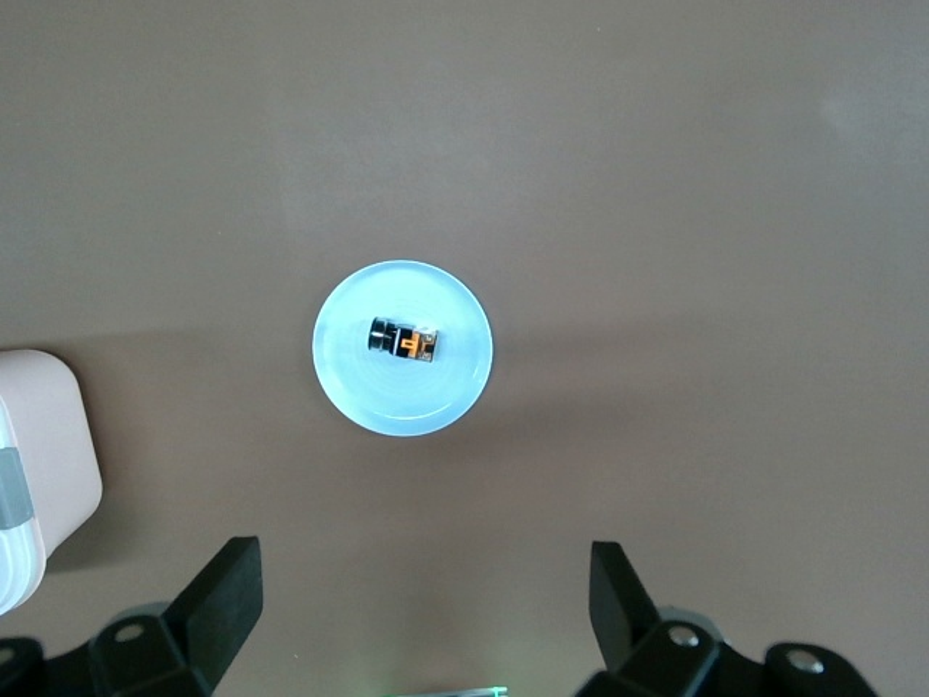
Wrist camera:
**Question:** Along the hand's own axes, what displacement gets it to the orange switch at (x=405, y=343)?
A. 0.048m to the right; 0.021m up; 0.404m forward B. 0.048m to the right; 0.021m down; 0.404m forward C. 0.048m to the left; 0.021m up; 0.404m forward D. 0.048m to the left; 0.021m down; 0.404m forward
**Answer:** C.

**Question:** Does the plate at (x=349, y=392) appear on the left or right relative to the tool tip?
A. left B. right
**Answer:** A.

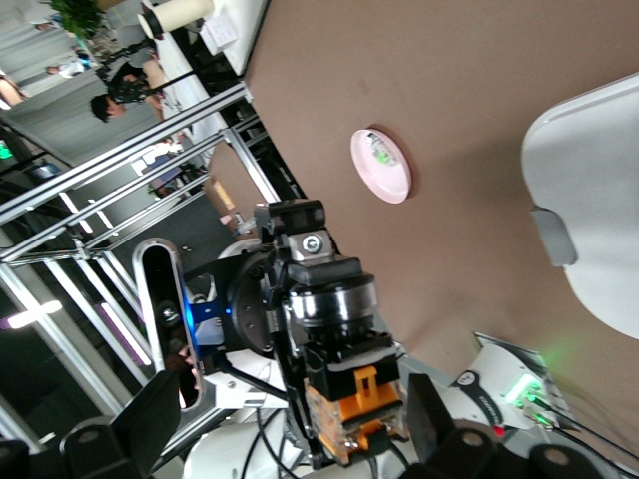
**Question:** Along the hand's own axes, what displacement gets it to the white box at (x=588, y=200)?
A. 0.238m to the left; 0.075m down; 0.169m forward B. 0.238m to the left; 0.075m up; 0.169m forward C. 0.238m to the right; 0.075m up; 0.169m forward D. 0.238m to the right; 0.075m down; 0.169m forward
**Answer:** C.

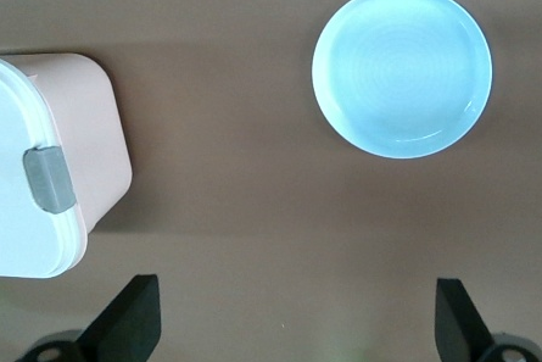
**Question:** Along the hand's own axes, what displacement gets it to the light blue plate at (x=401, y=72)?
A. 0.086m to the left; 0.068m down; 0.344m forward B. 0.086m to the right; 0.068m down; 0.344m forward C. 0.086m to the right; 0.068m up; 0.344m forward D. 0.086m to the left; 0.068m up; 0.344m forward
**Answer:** C.

